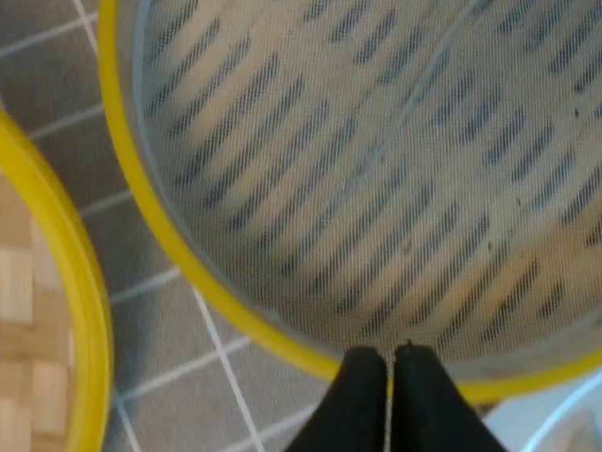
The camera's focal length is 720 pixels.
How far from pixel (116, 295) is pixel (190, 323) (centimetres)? approximately 3.4 cm
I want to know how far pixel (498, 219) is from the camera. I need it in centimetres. approximately 30.5 cm
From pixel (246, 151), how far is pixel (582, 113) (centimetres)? approximately 14.8 cm
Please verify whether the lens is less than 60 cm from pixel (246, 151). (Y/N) Y
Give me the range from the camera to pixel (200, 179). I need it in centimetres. approximately 30.4 cm
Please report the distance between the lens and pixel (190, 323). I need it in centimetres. approximately 32.6 cm
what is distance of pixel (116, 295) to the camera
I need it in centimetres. approximately 32.8 cm
